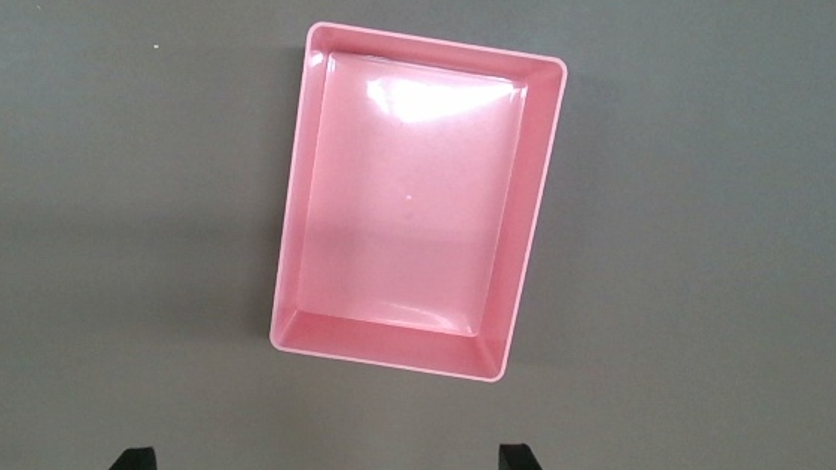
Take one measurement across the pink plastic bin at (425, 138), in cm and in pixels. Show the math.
True size: about 32.5 cm
Edge pixels: (389, 365), (439, 41)
Apparent size = sqrt((439 - 389)^2 + (365 - 41)^2) = 328 px
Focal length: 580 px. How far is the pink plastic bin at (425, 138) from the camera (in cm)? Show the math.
Distance from the camera = focal length * true size / apparent size = 580 * 32.5 / 328 = 57.5 cm
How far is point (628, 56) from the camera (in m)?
0.614
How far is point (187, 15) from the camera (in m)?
0.621
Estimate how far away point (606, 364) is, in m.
0.686
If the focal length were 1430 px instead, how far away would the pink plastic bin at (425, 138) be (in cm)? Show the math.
Distance from the camera = focal length * true size / apparent size = 1430 * 32.5 / 328 = 141.7 cm
